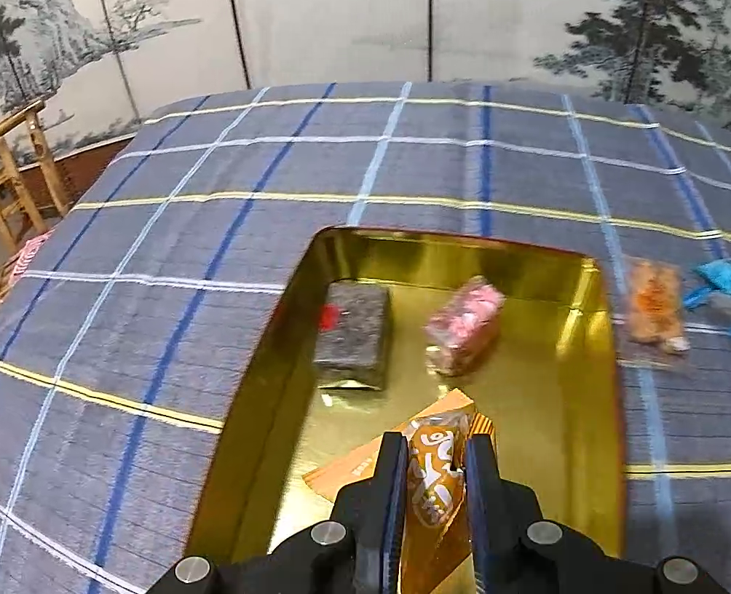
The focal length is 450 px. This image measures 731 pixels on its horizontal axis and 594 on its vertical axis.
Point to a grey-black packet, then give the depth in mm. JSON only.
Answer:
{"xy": [352, 335], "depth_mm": 246}

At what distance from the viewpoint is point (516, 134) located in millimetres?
440

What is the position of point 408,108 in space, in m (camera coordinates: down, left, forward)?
(-0.224, -0.044, 0.499)

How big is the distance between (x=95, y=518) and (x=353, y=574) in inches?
9.30

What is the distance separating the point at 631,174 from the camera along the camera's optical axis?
14.93 inches

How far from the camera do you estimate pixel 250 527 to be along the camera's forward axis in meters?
0.203

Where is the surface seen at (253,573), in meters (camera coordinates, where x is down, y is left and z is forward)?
(0.048, 0.022, 0.068)

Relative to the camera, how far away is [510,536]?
0.072m

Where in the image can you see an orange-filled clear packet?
[654, 305]

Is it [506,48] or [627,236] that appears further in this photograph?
[506,48]

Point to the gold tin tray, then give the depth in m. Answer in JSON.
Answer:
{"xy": [595, 392], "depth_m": 0.207}

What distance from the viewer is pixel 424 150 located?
1.395 ft

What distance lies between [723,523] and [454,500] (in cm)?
19.0

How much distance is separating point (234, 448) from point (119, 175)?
0.449 metres

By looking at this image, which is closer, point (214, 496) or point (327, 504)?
point (214, 496)

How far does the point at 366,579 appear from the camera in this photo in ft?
0.212

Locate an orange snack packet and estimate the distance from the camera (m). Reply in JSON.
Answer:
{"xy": [435, 494], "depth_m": 0.107}

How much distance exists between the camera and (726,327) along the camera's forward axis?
0.806 ft

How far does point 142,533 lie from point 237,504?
0.071 meters

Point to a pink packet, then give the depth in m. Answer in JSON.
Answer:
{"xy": [465, 325], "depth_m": 0.236}

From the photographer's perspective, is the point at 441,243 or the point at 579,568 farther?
the point at 441,243

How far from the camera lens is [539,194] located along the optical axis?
1.188 ft
